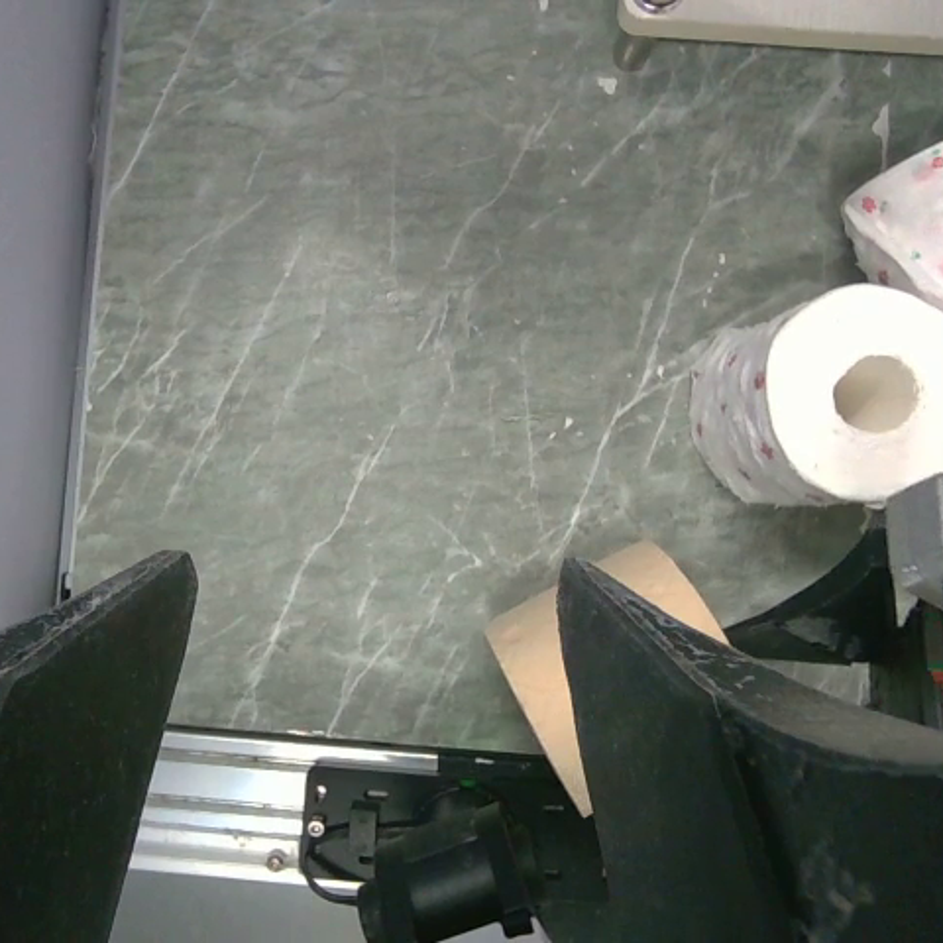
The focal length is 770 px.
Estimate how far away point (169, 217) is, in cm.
50.1
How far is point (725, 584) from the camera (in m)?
0.483
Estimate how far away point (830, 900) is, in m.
0.063
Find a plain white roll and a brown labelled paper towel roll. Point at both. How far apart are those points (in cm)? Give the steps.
Plain white roll: pixel (849, 397), depth ~ 38.5 cm
Brown labelled paper towel roll: pixel (521, 637), depth ~ 41.9 cm
Gap across the image ~ 20.5 cm
Depth gap = 41.9 - 38.5 = 3.4 cm
Distance = sqrt(gap across the image**2 + depth gap**2) = sqrt(20.5**2 + 3.4**2) = 20.8 cm
